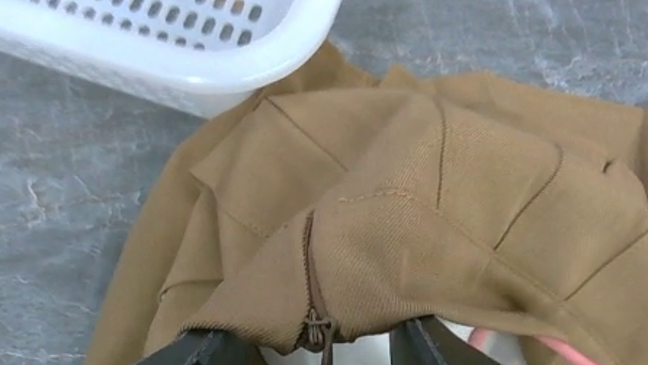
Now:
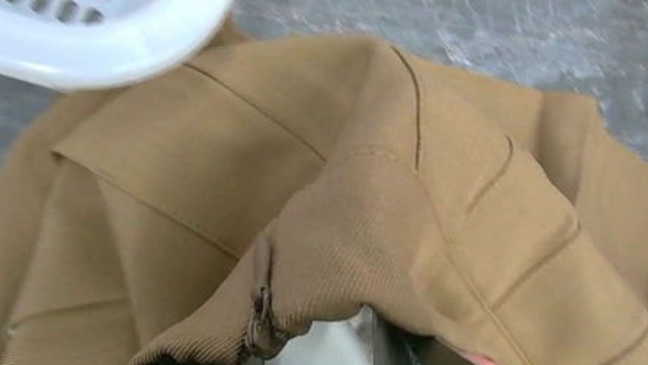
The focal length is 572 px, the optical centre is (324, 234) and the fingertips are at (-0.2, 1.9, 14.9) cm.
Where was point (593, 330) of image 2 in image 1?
out of view
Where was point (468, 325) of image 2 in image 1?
[539, 314]
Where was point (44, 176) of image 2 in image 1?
[190, 185]
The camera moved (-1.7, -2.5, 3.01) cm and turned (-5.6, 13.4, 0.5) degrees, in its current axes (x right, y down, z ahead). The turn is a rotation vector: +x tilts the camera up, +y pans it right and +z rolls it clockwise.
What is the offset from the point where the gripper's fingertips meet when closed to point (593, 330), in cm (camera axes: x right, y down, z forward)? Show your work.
Same point in image 1: out of view, so can't triangulate
Estimated depth ≈ 18.8 cm
Right of the camera = (x − centre x) × depth ÷ focal length = (593 − 324) × 18.8 ÷ 572 = 8.8 cm
Down from the camera = (y − centre y) × depth ÷ focal length = (330 − 234) × 18.8 ÷ 572 = 3.2 cm
Offset = (right, down, depth) − fingertips = (8.8, 3.2, 18.8) − (-0.2, 1.9, 14.9) = (9.0, 1.3, 3.9) cm
Between the fingers? no
